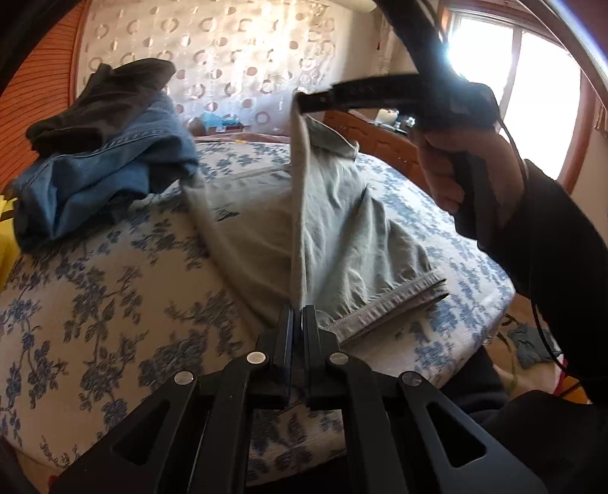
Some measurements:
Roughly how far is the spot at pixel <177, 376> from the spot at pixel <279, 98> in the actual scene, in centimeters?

227.6 cm

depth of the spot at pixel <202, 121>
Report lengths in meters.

1.666 m

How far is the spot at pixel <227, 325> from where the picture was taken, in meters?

0.147 m

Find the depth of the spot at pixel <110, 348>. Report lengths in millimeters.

107 mm

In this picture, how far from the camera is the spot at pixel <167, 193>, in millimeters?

243 mm

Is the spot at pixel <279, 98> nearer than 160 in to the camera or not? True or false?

true

